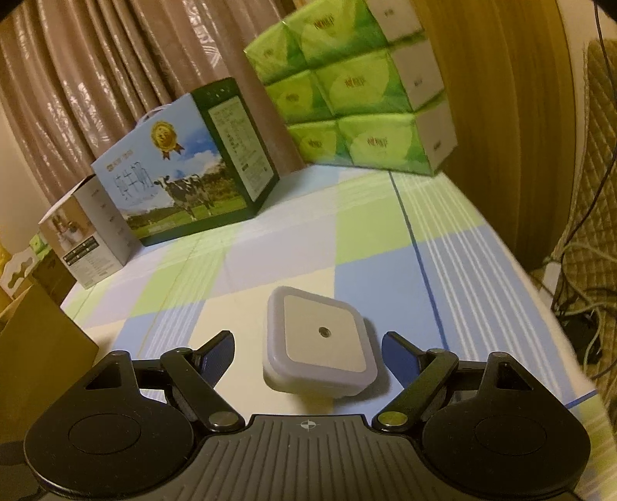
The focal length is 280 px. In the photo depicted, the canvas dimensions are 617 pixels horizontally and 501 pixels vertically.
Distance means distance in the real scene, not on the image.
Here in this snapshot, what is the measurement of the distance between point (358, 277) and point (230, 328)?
0.407 ft

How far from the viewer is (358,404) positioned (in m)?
0.161

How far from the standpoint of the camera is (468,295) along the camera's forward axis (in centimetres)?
18.7

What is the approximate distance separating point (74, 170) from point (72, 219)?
1.370 meters

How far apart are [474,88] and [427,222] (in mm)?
343

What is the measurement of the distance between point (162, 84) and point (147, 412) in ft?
4.714

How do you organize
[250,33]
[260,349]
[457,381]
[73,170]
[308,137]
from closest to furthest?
1. [457,381]
2. [260,349]
3. [308,137]
4. [250,33]
5. [73,170]

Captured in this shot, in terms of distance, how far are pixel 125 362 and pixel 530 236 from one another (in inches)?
31.75

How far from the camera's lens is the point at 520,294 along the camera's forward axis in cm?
16.6

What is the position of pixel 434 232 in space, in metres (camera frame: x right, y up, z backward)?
(0.117, 0.032, -0.249)

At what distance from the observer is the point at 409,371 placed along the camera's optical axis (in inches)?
3.96

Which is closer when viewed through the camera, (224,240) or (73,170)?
(224,240)

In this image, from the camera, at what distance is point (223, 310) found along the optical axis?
10.95 inches

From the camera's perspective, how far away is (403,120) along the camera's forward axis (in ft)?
0.939

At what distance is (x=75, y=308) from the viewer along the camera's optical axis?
450 mm

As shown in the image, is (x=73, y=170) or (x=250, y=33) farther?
(x=73, y=170)

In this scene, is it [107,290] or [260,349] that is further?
[107,290]

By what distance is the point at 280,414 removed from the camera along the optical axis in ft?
0.574

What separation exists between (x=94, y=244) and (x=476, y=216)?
0.600 meters

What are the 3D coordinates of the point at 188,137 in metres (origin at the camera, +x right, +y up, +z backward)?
(-0.157, 0.172, -0.332)

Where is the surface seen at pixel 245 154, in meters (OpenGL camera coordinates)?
(-0.091, 0.164, -0.394)

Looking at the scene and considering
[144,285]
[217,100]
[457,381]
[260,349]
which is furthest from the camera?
[144,285]

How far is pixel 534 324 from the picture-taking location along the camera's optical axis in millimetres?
146
